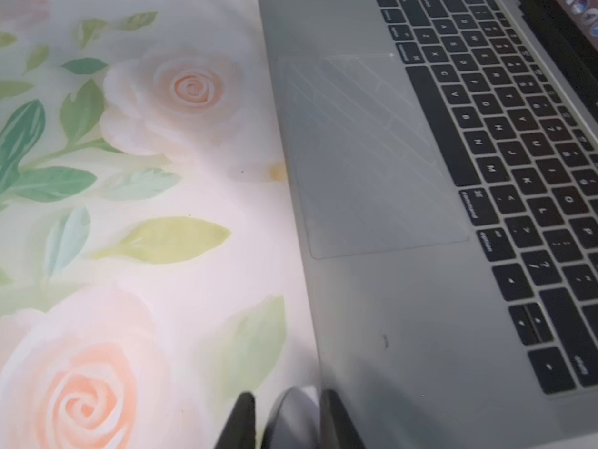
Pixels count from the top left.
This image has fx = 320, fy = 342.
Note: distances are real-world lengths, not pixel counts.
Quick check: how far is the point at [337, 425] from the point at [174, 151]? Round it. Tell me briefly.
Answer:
approx 6 inches
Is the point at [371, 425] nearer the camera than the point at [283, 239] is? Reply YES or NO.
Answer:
YES
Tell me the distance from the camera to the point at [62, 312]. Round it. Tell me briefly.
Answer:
I'd estimate 5 inches.
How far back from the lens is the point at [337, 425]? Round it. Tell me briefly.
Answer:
Looks like 3 inches.
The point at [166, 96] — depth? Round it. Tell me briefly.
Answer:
Roughly 8 inches from the viewpoint.
